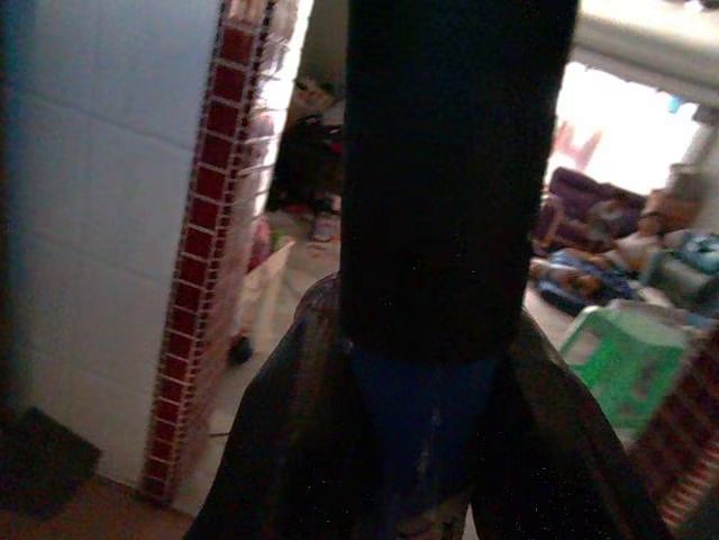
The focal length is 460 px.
Where along the depth axis is point (x=127, y=323), counting from the camera?
Answer:
0.776 metres.
How far away does point (x=257, y=136) sit from the point where this was shot?
Answer:
0.675 metres.
Which lies at a shorter distance from the camera: point (x=106, y=466) or point (x=85, y=62)?
Answer:
Point (x=85, y=62).
Where along the depth axis is point (x=207, y=215), counting from the camera?
Answer:
0.681 metres.
Tell me the distance between point (x=127, y=323) and point (x=207, y=215).
Answer:
0.258 metres.
Is point (x=375, y=452) at less than 0.045 metres from the camera? Write 1 for yes and 0 for no.
Answer:
0
Guess how far point (x=118, y=498) is from the lens.
Answer:
0.895 metres.
What is the distance between point (x=257, y=136) and point (x=106, y=466), measured point to point?
Answer:
0.719 metres.
